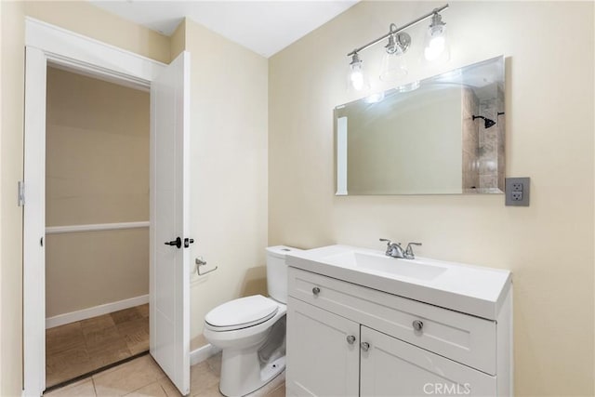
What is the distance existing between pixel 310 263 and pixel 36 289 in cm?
155

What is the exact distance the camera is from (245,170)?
222 cm

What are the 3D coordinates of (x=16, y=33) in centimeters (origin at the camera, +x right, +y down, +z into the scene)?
(-130, -76, 124)

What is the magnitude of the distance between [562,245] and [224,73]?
2.22m

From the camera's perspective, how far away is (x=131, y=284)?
2.85m

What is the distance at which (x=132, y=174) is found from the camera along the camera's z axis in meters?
2.87

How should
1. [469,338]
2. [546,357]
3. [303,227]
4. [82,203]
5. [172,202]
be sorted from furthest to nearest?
[82,203] → [303,227] → [172,202] → [546,357] → [469,338]

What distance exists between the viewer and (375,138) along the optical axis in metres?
1.64

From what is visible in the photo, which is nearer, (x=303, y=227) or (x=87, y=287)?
(x=303, y=227)

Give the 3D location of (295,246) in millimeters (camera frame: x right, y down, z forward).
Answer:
(-18, 383, 2129)

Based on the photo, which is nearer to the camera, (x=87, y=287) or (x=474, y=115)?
(x=474, y=115)

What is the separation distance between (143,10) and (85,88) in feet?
4.22

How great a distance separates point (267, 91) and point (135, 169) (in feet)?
5.53

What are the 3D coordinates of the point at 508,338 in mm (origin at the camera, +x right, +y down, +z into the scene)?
(854, 569, 1089)

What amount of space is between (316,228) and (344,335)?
2.90 feet

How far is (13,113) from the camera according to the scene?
4.00 feet

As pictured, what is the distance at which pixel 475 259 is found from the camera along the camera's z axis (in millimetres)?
1260

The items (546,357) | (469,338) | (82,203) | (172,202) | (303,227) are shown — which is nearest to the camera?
(469,338)

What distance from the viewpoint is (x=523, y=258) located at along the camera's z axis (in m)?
1.14

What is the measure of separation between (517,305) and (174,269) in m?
1.75

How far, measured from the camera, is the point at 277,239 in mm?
2281

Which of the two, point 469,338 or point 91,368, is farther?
point 91,368

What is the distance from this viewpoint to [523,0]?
3.71 ft
